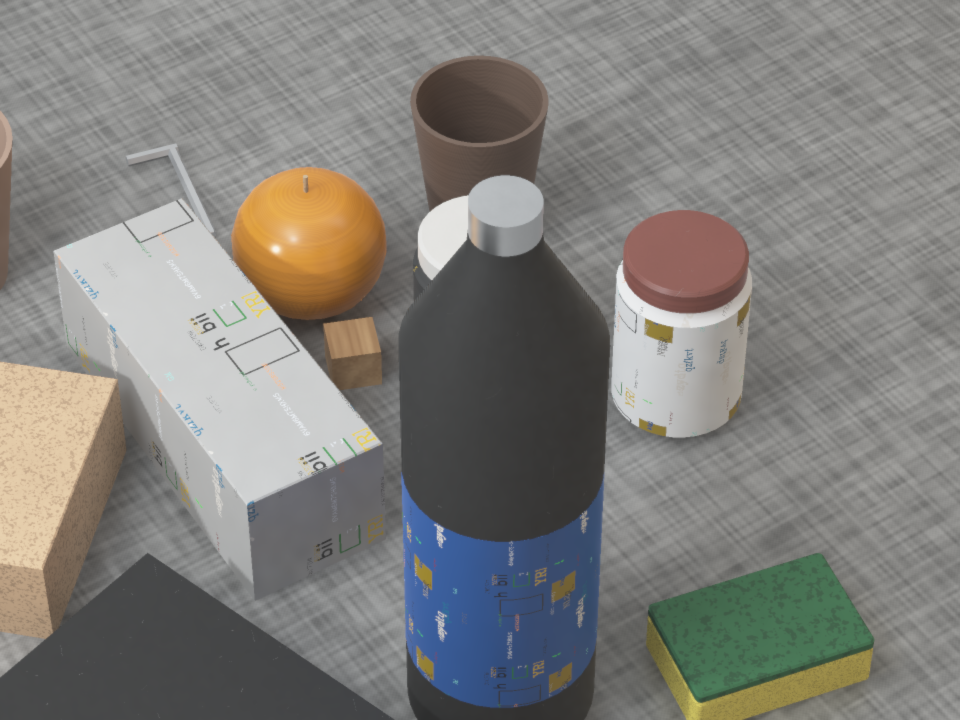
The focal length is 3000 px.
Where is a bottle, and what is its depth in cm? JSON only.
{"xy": [502, 473], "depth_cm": 124.0}
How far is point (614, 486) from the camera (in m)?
1.500
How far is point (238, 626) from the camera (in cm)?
139.3
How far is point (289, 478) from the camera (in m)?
1.407
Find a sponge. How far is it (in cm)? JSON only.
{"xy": [759, 641], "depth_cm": 139.3}
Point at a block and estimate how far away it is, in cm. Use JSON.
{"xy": [353, 353], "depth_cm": 153.0}
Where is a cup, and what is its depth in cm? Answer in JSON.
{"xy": [477, 117], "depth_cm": 160.9}
